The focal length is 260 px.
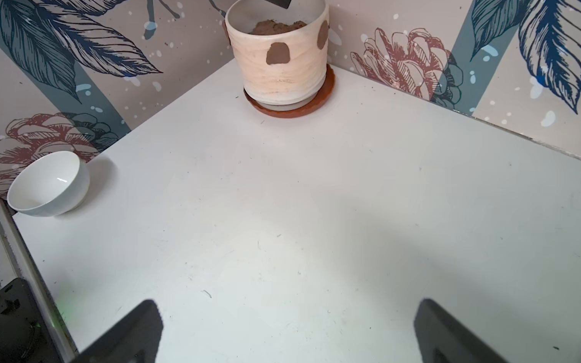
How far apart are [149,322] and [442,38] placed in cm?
63.6

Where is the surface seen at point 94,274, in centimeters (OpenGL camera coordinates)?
(-31.4, -13.8, -41.5)

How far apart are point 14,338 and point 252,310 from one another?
0.310 metres

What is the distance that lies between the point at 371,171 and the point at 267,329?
0.970 ft

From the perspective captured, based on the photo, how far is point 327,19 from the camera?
0.466m

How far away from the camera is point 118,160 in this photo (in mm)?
543

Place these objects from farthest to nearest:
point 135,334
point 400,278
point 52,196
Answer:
1. point 52,196
2. point 400,278
3. point 135,334

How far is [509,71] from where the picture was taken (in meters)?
0.480

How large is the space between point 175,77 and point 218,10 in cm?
20.9

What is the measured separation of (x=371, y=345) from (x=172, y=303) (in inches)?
11.00

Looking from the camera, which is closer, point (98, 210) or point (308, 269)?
point (308, 269)

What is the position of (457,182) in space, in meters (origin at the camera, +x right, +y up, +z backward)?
(0.287, -0.001, -0.449)

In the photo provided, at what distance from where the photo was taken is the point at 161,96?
677 mm

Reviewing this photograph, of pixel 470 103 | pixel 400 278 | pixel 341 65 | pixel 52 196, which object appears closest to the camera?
pixel 400 278

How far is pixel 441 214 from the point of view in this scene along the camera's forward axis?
422 millimetres

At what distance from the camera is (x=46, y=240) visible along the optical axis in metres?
0.454

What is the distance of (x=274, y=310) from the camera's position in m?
0.368

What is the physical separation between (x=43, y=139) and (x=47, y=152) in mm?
30

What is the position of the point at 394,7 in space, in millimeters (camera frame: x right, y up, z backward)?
(219, 344, -530)

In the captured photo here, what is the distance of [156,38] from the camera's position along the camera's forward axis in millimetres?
599

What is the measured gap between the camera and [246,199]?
0.465m

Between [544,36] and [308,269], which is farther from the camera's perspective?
[544,36]
